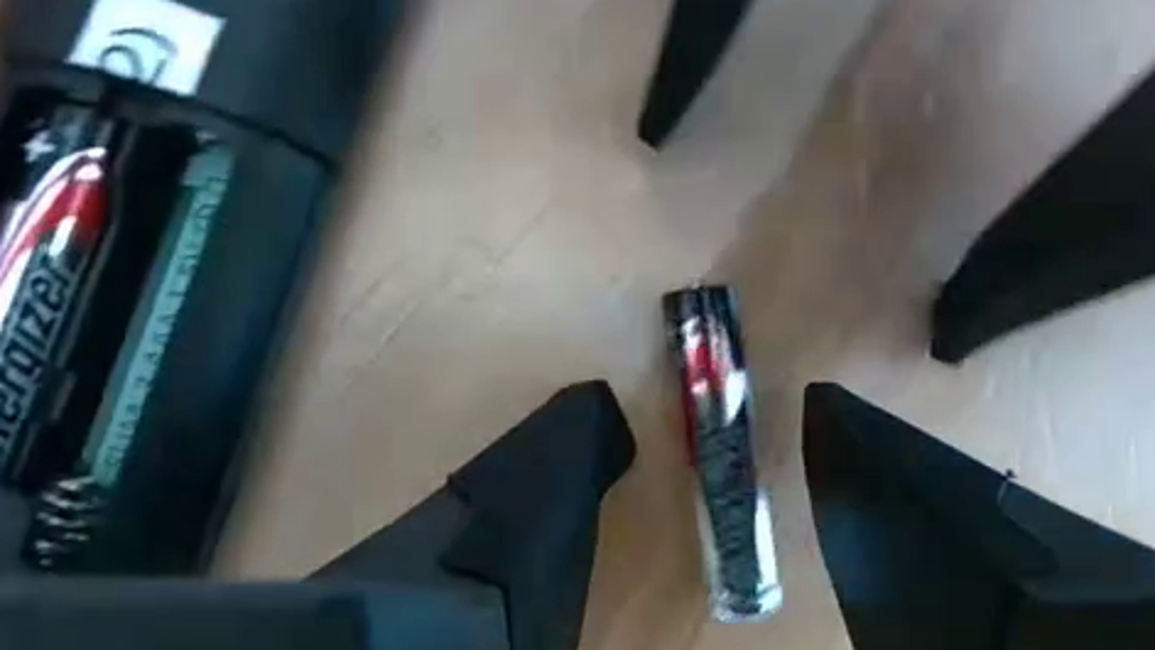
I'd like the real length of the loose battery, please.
approx. 0.044 m
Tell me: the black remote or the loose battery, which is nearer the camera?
the black remote
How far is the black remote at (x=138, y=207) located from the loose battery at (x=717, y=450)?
approx. 0.072 m
